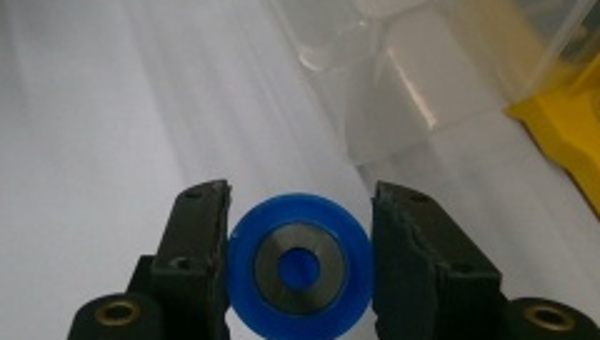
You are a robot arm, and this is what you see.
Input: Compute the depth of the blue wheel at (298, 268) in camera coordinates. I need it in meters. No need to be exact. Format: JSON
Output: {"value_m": 0.09}
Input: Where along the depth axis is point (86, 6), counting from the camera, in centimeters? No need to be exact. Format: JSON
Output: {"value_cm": 25}
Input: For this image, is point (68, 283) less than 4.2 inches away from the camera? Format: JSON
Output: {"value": false}
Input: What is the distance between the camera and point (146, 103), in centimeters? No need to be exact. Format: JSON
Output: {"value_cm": 23}
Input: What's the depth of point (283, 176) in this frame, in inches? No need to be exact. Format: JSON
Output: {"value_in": 9}
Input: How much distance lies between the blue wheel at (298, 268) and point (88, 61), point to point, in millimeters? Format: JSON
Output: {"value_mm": 190}
